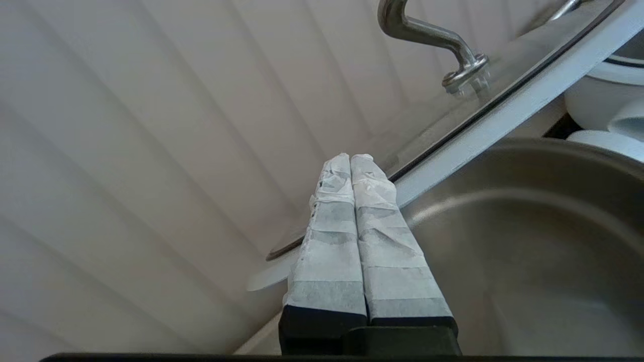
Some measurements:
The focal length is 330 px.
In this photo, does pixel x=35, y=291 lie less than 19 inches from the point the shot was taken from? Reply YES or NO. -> YES
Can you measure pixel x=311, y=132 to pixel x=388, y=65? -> About 5.1 inches
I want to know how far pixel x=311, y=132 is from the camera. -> About 15.7 inches
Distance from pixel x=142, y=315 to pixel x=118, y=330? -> About 1.1 inches
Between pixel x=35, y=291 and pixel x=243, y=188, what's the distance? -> About 8.7 inches
